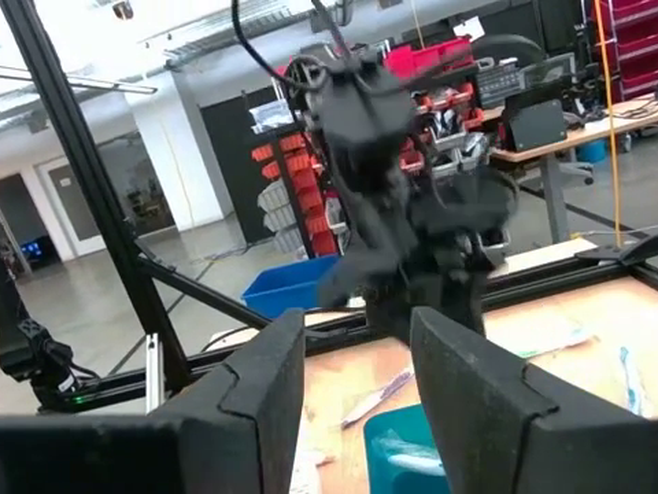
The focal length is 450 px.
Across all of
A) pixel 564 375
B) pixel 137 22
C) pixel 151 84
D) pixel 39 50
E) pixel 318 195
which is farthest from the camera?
pixel 151 84

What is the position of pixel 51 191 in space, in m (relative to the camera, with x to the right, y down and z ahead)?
(-3.243, -0.647, 5.005)

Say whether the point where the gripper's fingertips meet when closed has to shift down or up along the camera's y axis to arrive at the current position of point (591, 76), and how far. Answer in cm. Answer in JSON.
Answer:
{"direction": "up", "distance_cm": 102.5}

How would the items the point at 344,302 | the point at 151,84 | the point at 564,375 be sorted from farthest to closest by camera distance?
1. the point at 151,84
2. the point at 564,375
3. the point at 344,302

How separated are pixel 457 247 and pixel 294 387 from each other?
0.261m

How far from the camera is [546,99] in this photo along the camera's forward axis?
7.109ft

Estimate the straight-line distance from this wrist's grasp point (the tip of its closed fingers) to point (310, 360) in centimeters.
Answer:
63.0

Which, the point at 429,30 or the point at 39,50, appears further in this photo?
the point at 429,30

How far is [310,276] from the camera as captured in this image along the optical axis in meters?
2.761

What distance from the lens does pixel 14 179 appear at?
4879 mm

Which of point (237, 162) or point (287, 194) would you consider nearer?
point (287, 194)

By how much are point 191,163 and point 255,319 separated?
5107 mm

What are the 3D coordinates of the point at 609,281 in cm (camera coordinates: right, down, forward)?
(42.5, 5.3, 68.3)

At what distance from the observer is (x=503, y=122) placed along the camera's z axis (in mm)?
2284

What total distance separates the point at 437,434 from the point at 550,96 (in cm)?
244.2

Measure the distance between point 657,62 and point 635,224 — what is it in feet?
6.147

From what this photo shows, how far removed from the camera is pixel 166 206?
17.829ft

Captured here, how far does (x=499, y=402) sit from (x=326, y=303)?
0.779 ft

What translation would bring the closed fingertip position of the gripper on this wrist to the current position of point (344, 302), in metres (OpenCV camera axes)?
(0.003, 0.017, 0.182)

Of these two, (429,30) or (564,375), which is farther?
(429,30)

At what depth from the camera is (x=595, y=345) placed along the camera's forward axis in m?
0.549

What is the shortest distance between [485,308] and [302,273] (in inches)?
82.97

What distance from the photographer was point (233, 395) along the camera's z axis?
0.203 feet

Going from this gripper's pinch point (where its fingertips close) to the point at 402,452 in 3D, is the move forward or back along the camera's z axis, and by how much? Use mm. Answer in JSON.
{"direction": "forward", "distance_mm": 291}

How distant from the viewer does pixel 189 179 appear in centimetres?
546.1

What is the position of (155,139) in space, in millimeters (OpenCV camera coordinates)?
(-2122, -1311, 5305)

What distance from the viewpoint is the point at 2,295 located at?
2.220 feet
